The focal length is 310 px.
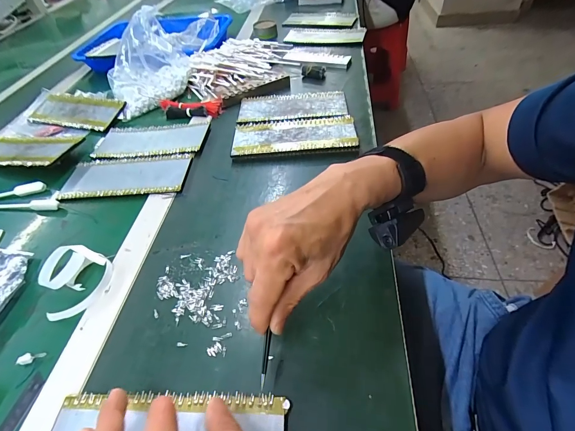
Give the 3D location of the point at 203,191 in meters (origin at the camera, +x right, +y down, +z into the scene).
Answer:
(-0.124, -0.035, 0.452)

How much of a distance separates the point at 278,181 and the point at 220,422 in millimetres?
308

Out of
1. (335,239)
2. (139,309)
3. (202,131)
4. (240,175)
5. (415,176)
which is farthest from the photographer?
(202,131)

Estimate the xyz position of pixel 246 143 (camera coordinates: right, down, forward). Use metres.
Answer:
(-0.066, -0.116, 0.493)

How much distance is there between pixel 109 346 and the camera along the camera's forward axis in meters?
0.309

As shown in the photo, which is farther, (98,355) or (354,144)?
(354,144)

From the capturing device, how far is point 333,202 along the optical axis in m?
0.252

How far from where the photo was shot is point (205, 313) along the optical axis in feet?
1.066

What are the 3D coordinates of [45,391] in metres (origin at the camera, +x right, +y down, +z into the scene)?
(-0.228, 0.166, 0.289)

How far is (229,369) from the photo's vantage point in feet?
0.935

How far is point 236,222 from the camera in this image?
0.406 m

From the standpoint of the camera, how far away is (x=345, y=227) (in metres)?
0.250

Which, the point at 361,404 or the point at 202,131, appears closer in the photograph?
the point at 361,404

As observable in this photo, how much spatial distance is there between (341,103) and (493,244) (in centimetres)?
98.9

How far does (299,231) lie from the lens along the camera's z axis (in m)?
0.229

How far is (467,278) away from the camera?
111.4 cm

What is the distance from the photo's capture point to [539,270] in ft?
3.554

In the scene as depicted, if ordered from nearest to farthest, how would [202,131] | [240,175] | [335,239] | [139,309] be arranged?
[335,239] < [139,309] < [240,175] < [202,131]

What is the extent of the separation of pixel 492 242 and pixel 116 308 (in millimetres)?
1311

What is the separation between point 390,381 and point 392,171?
0.187 m

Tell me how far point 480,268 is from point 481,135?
98.7 centimetres

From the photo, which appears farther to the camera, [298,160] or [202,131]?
[202,131]

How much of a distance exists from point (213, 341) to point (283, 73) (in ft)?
1.741
